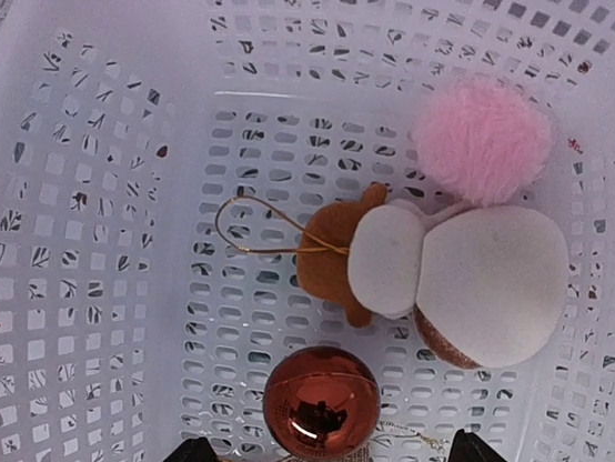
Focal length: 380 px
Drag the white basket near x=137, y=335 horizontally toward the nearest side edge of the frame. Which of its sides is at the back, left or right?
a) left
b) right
b

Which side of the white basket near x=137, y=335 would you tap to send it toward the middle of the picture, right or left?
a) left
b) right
a

